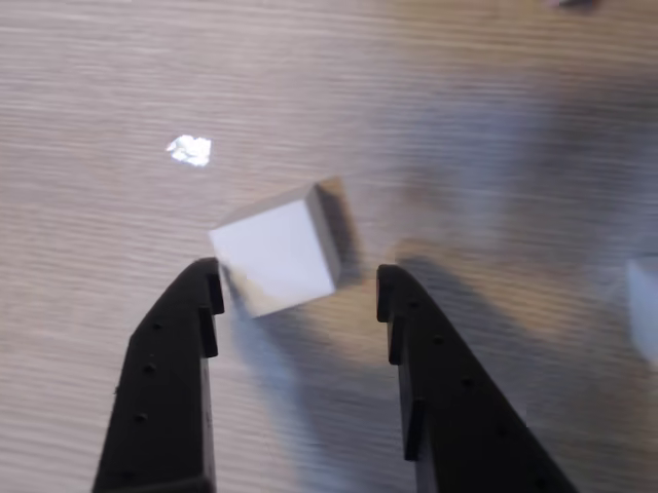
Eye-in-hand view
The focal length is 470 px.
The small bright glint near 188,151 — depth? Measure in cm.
14 cm.
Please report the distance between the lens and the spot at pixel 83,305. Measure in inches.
6 in.
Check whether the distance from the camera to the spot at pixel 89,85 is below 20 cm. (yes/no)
Yes.
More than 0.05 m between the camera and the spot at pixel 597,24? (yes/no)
Yes.
